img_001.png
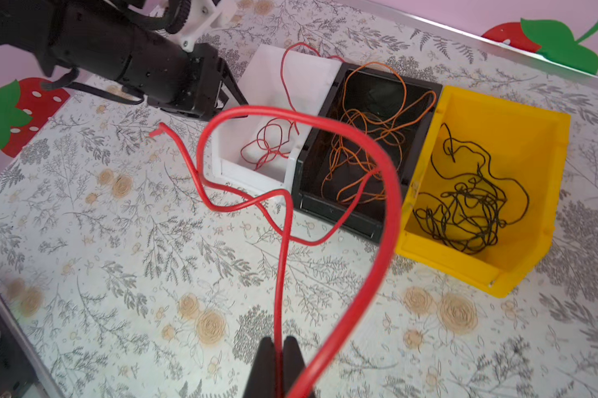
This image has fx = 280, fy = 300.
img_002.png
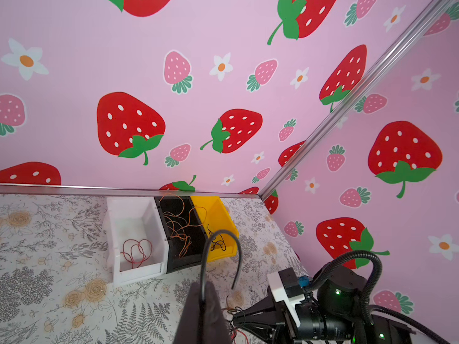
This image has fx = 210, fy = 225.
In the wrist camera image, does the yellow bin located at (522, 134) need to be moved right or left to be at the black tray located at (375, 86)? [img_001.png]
left

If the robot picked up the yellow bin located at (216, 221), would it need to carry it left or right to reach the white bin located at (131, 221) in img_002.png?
left

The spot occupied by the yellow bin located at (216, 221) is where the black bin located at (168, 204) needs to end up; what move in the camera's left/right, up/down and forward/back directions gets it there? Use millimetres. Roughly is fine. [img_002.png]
146 right / 68 down / 100 forward

